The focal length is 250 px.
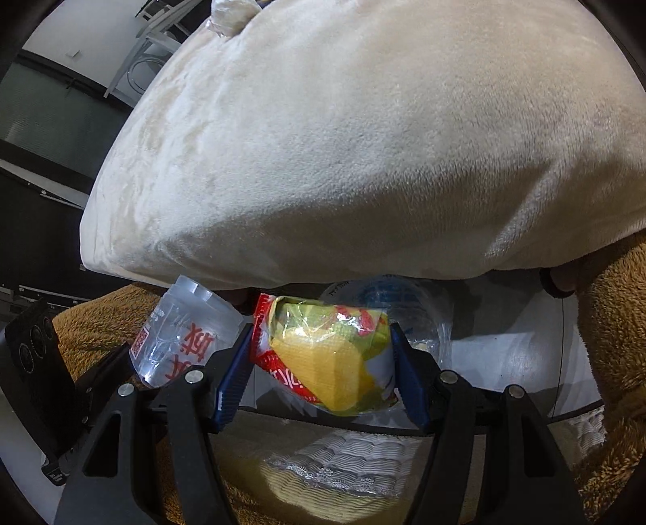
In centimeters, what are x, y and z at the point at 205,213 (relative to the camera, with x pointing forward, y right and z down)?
(14.5, -7.4, -3.5)

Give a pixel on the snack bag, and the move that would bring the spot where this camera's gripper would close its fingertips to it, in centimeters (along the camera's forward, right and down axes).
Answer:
(323, 360), offset (-4.0, 0.0, -0.2)

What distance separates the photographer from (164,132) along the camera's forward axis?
0.178m

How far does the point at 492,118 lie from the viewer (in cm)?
6.6

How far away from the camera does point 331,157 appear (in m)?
0.101

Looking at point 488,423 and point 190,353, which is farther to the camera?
point 190,353

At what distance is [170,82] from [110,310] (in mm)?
335

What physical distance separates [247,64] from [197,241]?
0.136 meters

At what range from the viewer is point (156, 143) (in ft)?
0.606

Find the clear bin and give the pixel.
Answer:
[420,311]

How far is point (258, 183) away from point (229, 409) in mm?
105

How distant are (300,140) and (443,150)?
6.4 cm

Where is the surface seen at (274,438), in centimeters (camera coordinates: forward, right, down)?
(35.1, -7.9, 29.6)

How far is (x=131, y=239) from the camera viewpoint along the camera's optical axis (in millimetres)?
204

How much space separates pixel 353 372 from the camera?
0.288 ft

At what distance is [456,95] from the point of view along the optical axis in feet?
0.226

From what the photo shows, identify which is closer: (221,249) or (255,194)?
(255,194)

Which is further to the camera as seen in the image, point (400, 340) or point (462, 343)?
point (462, 343)

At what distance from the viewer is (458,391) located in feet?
0.209
